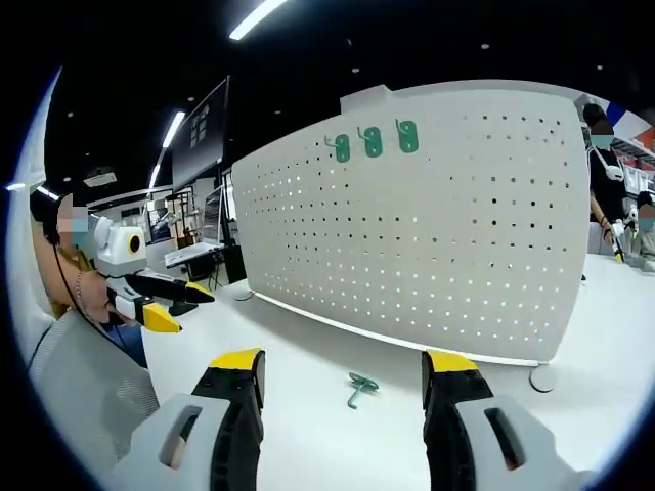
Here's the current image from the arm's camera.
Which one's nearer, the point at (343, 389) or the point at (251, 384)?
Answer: point at (251, 384)
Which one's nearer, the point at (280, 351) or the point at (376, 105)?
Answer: point at (376, 105)
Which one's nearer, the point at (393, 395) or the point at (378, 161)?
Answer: point at (393, 395)
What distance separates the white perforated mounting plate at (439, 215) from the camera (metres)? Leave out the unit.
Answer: 0.247
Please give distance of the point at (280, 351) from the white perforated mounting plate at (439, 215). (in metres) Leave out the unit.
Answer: 0.325
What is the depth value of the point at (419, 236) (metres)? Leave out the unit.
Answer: 0.271
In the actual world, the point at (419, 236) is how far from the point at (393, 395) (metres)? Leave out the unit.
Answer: 0.211
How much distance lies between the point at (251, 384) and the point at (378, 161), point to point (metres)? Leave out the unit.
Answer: 0.286
